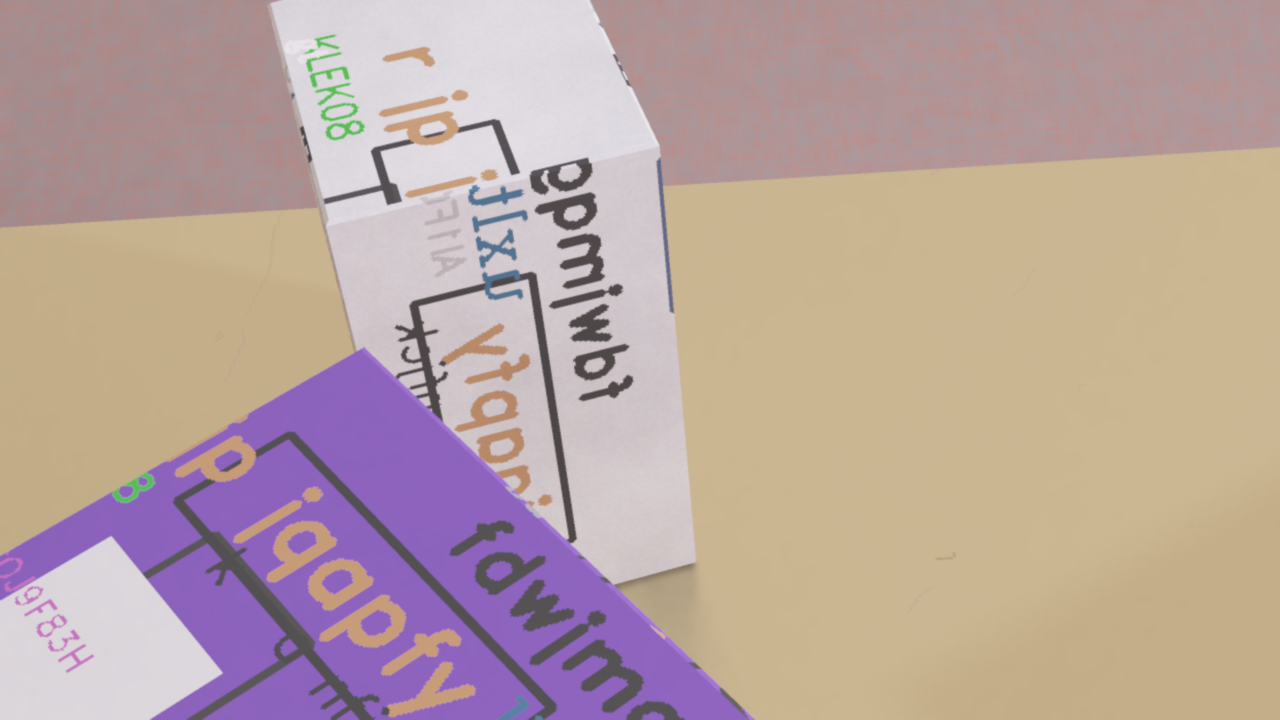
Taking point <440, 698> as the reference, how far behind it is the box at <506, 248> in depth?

About 200 mm

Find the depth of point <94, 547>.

About 191 mm

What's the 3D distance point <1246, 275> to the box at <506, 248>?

About 226 mm

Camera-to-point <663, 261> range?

About 388 mm

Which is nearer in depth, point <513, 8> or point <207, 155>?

Point <513, 8>

